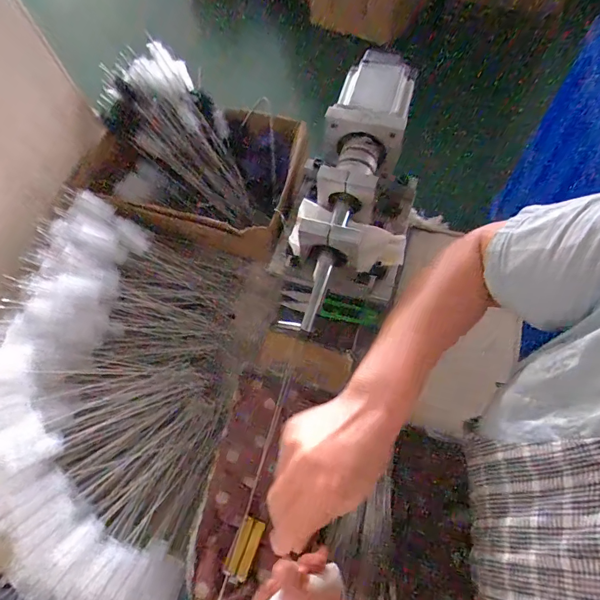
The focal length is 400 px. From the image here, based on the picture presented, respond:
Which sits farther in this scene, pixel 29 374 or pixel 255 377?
pixel 255 377

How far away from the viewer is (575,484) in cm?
23.8

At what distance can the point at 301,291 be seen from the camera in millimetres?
511

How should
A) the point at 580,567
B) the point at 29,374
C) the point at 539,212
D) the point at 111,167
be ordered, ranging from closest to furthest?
the point at 580,567, the point at 539,212, the point at 29,374, the point at 111,167

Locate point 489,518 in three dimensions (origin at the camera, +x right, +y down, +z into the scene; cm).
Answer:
(14.0, 16.1, 29.7)

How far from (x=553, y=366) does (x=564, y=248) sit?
0.083 meters

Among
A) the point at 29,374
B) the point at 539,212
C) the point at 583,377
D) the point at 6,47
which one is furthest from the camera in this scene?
the point at 6,47

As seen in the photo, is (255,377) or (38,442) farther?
(255,377)

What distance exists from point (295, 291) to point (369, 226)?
0.125m

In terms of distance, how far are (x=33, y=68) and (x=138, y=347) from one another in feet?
1.206

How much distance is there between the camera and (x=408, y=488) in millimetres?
349

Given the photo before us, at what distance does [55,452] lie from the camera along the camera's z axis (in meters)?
0.350

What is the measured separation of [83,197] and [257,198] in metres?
0.220

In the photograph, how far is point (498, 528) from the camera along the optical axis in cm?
28.6

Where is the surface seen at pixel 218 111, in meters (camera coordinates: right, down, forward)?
(-0.114, -0.264, 0.565)

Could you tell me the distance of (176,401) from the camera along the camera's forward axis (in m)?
0.449

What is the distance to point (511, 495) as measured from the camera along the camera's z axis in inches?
11.11

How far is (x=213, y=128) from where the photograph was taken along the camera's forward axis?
0.561 meters

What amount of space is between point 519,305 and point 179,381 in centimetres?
35.4

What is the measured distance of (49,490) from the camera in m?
0.342

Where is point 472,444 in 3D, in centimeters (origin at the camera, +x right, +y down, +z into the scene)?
(14.2, 11.9, 33.2)

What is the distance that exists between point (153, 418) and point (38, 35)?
1.496 feet

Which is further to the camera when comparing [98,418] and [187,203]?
[187,203]
